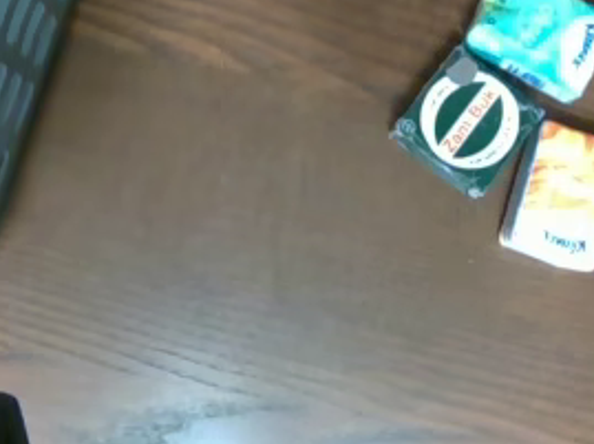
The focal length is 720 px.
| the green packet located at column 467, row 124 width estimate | 6.2 cm. |
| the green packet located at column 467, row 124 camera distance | 40.0 cm. |
